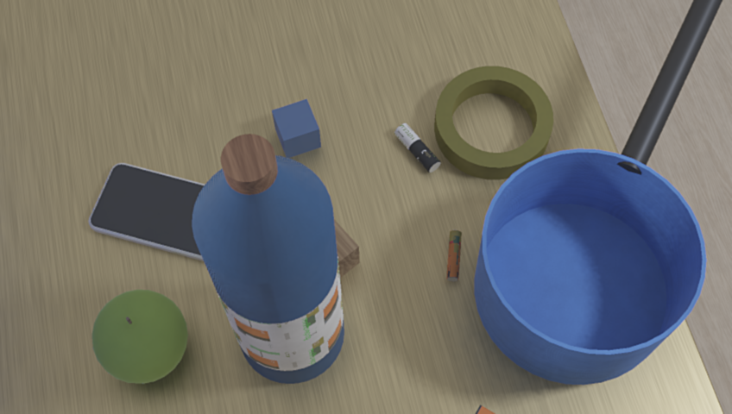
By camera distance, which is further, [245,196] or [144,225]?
[144,225]

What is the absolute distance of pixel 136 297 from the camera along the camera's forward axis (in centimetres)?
76.5

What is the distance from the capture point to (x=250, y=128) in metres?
0.90

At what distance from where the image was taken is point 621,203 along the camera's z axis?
0.83 m

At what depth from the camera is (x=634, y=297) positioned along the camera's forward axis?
824 millimetres

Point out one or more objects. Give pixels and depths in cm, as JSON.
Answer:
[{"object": "battery", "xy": [454, 255], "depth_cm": 83.5}, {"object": "block", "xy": [297, 128], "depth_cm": 86.3}]

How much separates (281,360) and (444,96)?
295 mm

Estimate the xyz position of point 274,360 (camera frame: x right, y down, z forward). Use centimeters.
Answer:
(-6.9, 11.7, 74.1)

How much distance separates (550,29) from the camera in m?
0.95

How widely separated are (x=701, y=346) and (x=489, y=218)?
92.3 centimetres

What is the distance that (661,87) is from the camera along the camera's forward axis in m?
0.79

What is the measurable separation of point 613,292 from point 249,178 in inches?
16.18

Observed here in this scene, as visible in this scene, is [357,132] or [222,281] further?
[357,132]

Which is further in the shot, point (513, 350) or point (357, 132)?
point (357, 132)

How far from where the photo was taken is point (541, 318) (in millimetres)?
817

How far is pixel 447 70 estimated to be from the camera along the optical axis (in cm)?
92.7

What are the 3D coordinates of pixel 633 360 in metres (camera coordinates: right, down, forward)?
(0.205, 0.118, 0.750)
